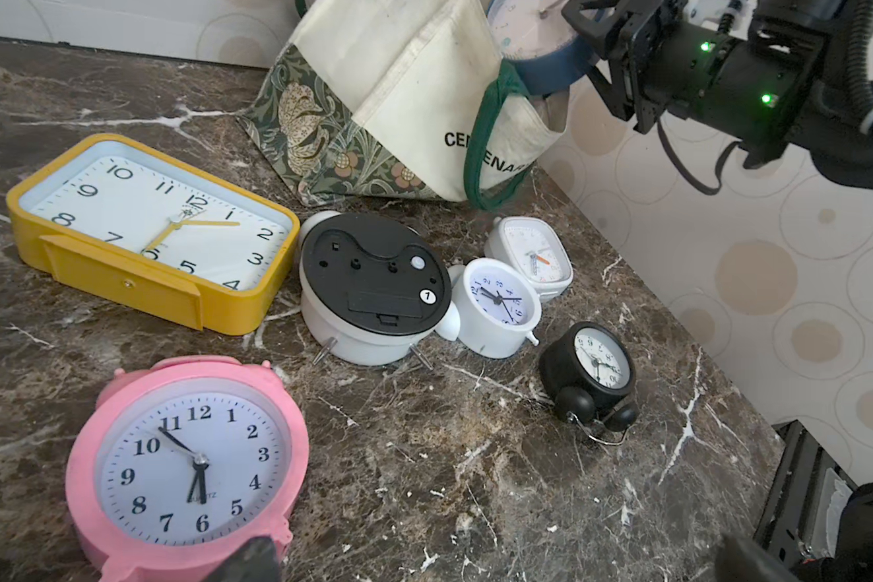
(1) The canvas bag at pixel (x=418, y=52): still ahead of the fingertips after they advance 200 mm in the direction they face? (yes/no)
Solution: Yes
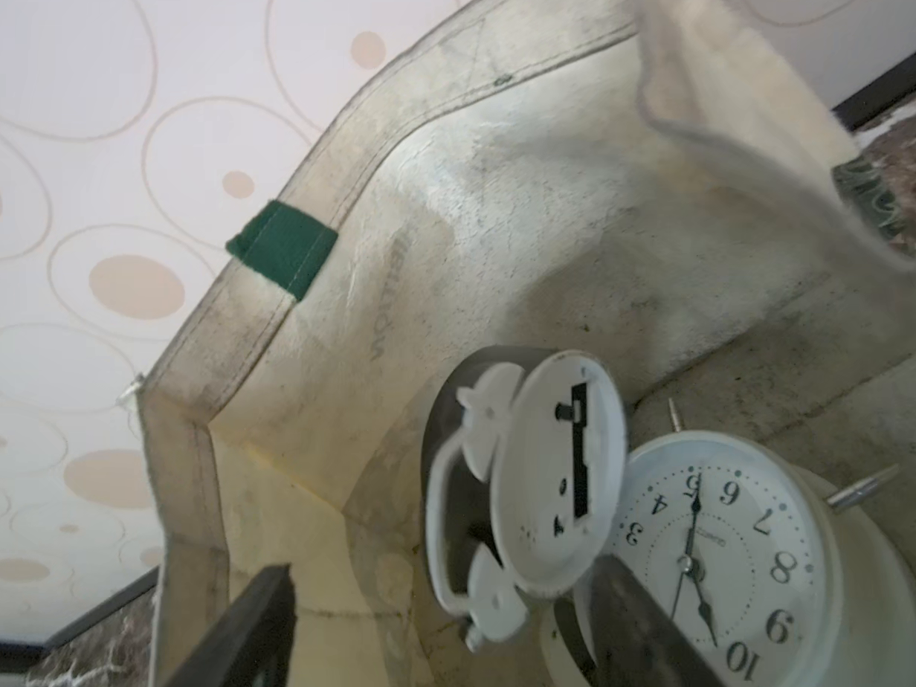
(2) The bag at pixel (x=501, y=184): still ahead of the fingertips after they advance 100 mm in the direction they face? (yes/no)
Solution: Yes
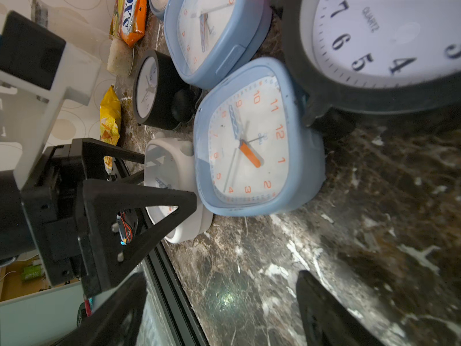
(3) The light blue square clock at pixel (x=249, y=141): still ahead of the fingertips after they advance 110 mm in the direction they face? (yes/no)
Solution: No
